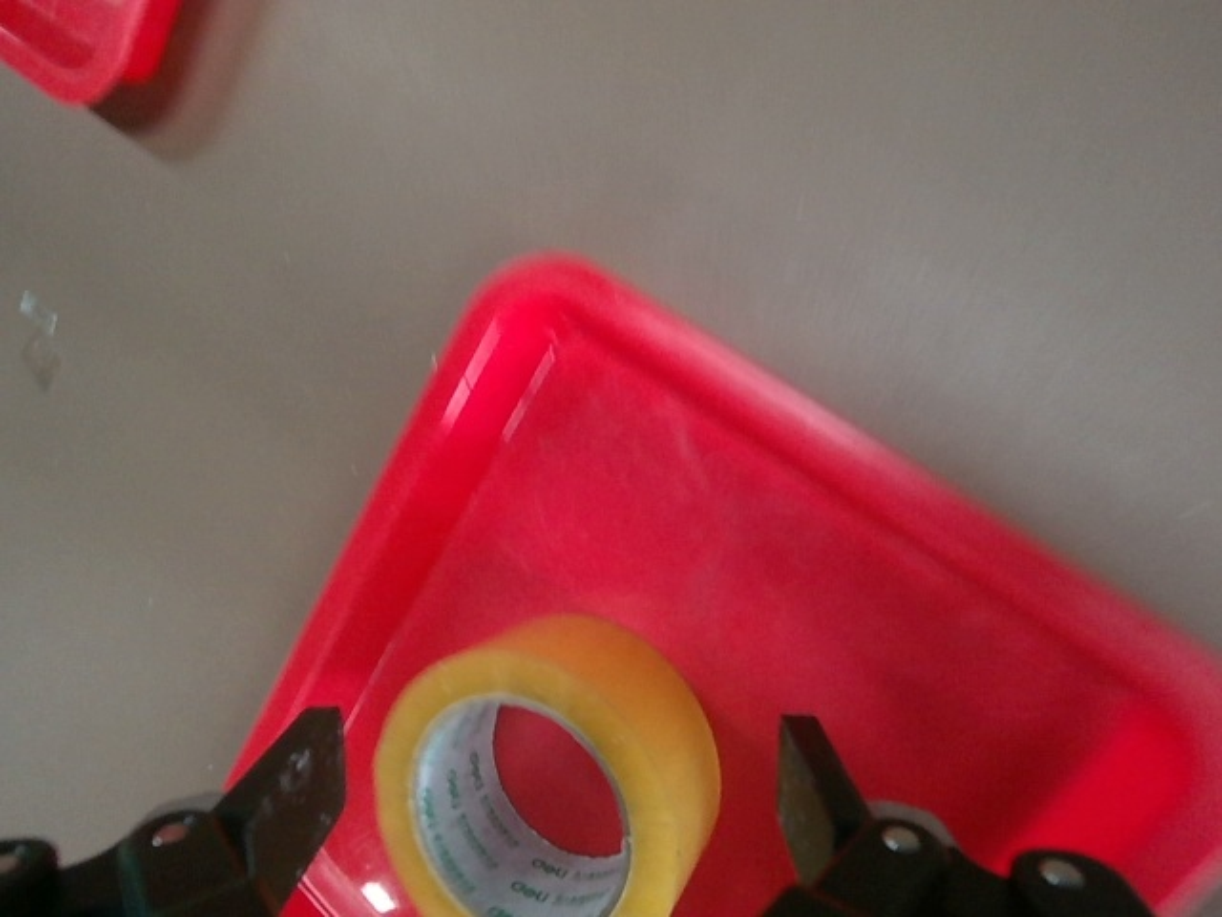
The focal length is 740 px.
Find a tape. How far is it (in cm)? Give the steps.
Location: (468, 854)
Endpoints: (375, 766), (718, 766)
Size in the image = 718 - 375 = 343 px
Real size ≈ 12.0 cm
Depth = focal length · real size / size in the image = 740 · 12.0 / 343 = 25.9 cm
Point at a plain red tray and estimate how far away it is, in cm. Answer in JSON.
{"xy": [600, 463], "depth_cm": 27.5}
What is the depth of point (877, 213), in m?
0.236
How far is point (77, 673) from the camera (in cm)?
40.1
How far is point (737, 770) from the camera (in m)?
0.261
